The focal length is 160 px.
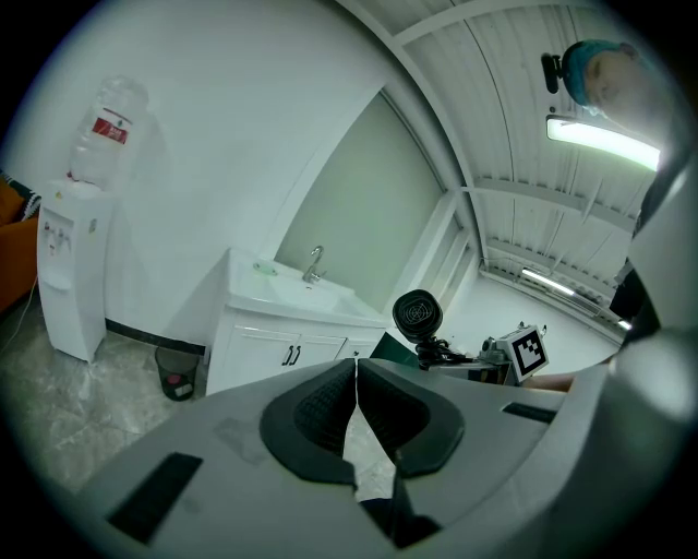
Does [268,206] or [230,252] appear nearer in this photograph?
[230,252]

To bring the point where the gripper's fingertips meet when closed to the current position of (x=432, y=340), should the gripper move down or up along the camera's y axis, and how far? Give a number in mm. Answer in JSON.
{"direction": "down", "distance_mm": 41}

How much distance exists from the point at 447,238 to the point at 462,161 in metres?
1.410

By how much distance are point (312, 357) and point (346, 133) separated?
1.549 m

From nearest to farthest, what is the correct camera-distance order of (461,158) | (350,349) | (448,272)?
(350,349), (461,158), (448,272)

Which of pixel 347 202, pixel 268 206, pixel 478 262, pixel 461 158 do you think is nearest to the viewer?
pixel 268 206

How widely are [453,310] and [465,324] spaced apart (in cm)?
84.5

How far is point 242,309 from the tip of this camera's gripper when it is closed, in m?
0.554

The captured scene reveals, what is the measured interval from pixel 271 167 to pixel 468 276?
440.5cm

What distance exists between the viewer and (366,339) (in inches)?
40.85

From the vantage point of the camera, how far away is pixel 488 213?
236.0 cm

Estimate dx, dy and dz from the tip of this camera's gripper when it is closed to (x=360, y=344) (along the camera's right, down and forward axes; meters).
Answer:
(0.053, 0.365, 0.892)

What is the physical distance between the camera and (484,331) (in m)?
3.747

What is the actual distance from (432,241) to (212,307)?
2.371 metres

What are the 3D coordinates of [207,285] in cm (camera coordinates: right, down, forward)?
(-82.7, 3.9, 77.7)

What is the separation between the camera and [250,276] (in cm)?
74.9

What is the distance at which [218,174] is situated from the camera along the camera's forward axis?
610 mm

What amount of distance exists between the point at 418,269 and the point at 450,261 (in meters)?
1.260

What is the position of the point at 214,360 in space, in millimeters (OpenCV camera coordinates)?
(-529, 319, 491)

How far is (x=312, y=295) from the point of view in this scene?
109.5 centimetres

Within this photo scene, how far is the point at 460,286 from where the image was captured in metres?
3.385

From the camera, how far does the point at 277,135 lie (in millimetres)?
686

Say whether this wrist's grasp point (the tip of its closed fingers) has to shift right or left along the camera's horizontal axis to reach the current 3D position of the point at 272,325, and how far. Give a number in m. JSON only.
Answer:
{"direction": "left", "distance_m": 0.317}

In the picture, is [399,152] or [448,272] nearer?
[399,152]

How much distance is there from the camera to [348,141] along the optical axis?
105.5 cm

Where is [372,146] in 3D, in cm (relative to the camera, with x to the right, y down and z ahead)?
(18.6, -113.3, 118.5)

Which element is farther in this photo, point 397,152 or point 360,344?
point 397,152
